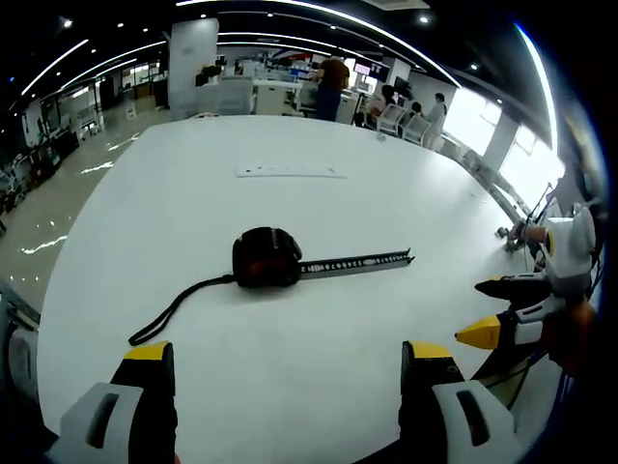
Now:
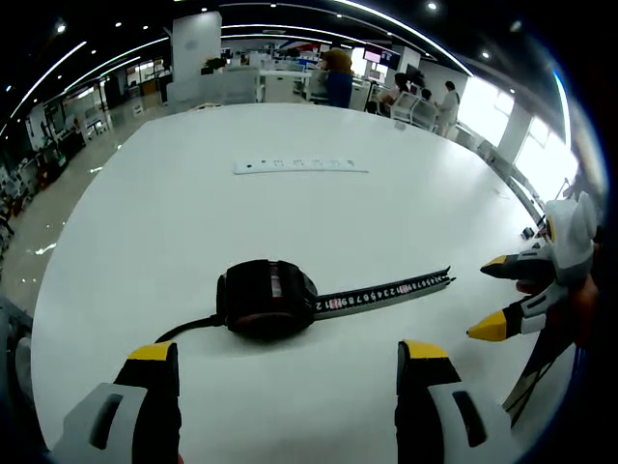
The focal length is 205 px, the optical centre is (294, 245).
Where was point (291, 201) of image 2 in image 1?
[282, 198]
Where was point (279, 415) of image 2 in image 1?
[274, 351]
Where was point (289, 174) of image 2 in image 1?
[280, 178]
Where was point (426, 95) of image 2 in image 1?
[416, 107]
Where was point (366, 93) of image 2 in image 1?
[354, 104]
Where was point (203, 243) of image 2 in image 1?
[214, 226]
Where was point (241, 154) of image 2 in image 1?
[240, 160]
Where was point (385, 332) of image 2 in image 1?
[355, 292]
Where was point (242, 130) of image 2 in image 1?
[240, 140]
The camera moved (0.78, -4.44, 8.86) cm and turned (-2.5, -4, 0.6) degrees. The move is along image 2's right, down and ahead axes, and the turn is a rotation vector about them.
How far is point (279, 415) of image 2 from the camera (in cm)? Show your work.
Same point in image 1: (274, 351)
Lens distortion: too large to triangulate
Estimated depth ≈ 15.0 cm
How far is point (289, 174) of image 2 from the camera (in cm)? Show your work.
Same point in image 1: (280, 178)
Lens distortion: small
Without the rotation = (280, 178) rotated by (2.5, 4, -0.6) degrees = (293, 168)
Disparity in y = 168 - 174 = -6 px, too small to triangulate
Estimated depth ≈ 38.4 cm
